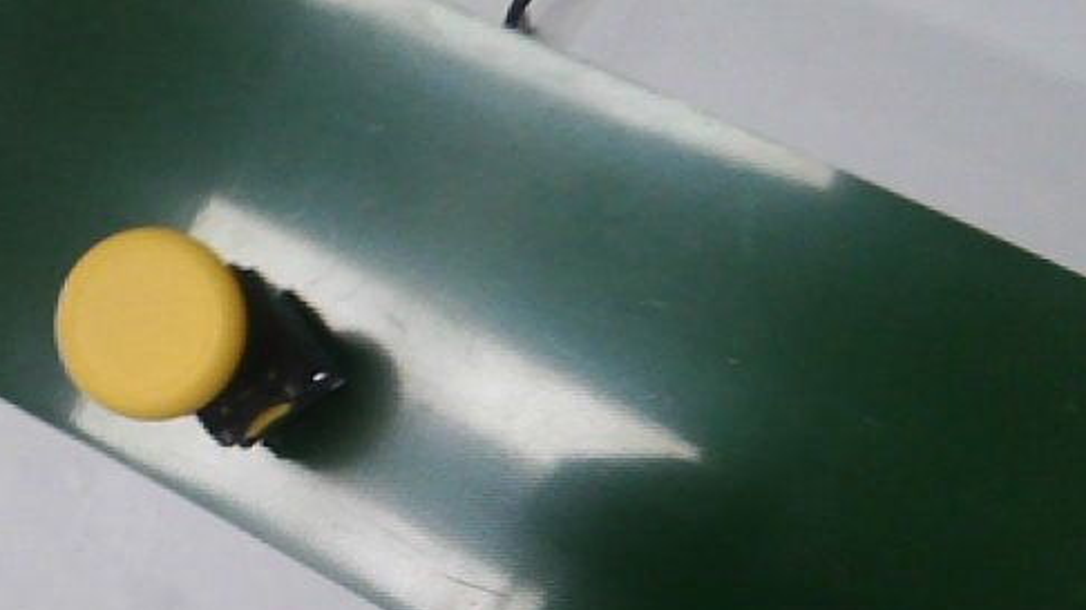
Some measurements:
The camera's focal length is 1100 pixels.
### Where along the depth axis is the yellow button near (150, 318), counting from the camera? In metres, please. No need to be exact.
About 0.20 m.

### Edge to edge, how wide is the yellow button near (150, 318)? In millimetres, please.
About 35 mm.

